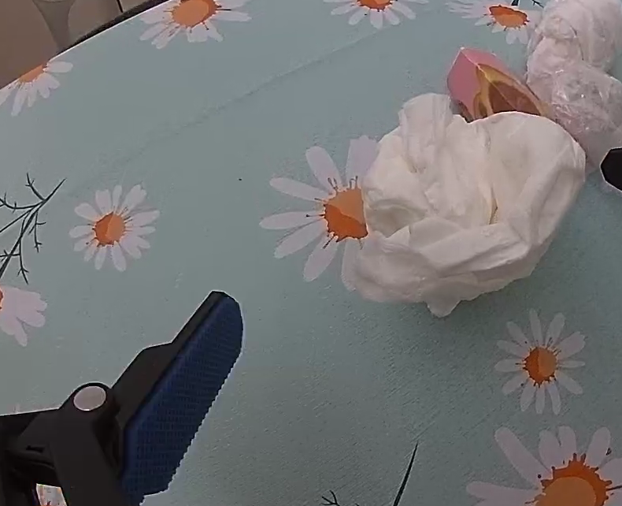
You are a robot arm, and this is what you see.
Looking at the daisy tablecloth located at <277, 342> and the crumpled white tissue located at <468, 208>, what sits nearer the lens is the crumpled white tissue.
Straight-line distance, the daisy tablecloth located at <277, 342> to the crumpled white tissue located at <468, 208>: 8.5 centimetres.
Weighing point <161, 467> against point <375, 418> for camera distance, the nearer is point <161, 467>.
The pink peach-print carton located at <490, 93> is at a depth of 17.4 centimetres.
Along the camera's viewing axis, point <235, 27> is 23.7 centimetres out.
Looking through the camera, point <110, 208> is about 19.9 centimetres away.
